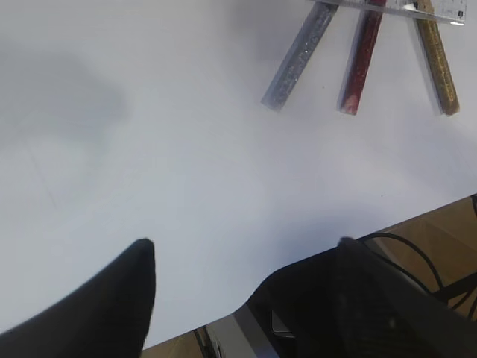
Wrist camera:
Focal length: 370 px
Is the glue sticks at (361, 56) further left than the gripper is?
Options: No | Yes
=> No
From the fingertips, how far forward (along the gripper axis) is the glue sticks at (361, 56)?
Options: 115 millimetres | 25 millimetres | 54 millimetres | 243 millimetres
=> 243 millimetres
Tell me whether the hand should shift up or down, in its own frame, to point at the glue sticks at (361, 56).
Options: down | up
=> up
